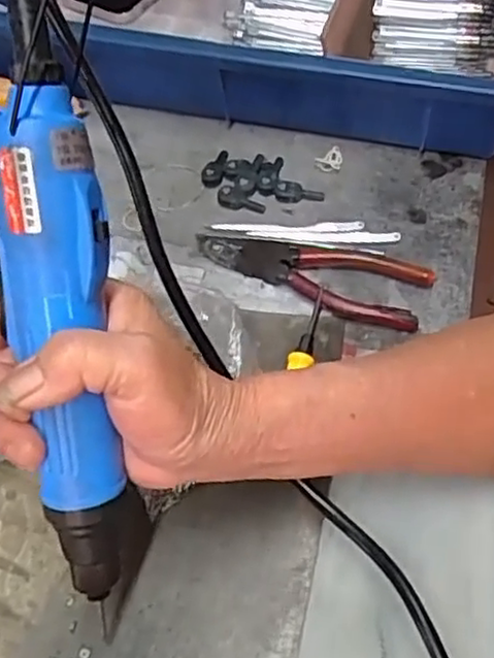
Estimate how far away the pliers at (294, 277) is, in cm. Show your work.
Edge pixels: (198, 236), (418, 329)
Physical span across the line of sight ≈ 15.5 cm
Span in the image = √((418 - 198)² + (329 - 236)²) = 239 px
Focal length ≈ 700 px
Depth = focal length · physical span / span in the image = 700 · 15.5 / 239 = 45.4 cm
